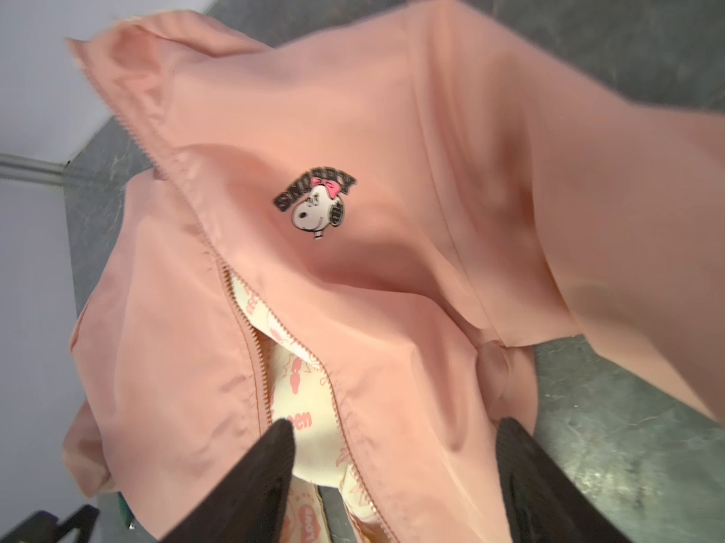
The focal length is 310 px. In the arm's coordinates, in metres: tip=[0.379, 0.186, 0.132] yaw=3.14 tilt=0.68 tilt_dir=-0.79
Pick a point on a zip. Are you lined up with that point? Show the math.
Zip: pixel (83, 63)
Where the gripper would land if lowered straight down: (449, 376)
Offset right in the image ~ -0.219 m
Offset up in the image ~ 0.169 m
Image right, in the arm's axes = (cos(yaw), sin(yaw)) = (cos(3.14), sin(3.14)) = (-1.000, 0.002)
Image up, in the arm's axes = (-sin(yaw), cos(yaw)) = (-0.002, -1.000)
Move = offset right * image right + offset up * image up = -0.219 * (-1.000, 0.002) + 0.169 * (-0.002, -1.000) = (0.219, -0.169) m
Target = tip + move = (0.379, 0.186) + (0.219, -0.169) = (0.598, 0.017) m
Length of the move = sqrt(0.219**2 + (-0.169)**2) = 0.277 m
Lined up (within 0.02 m)? 0.277 >= 0.02, so no
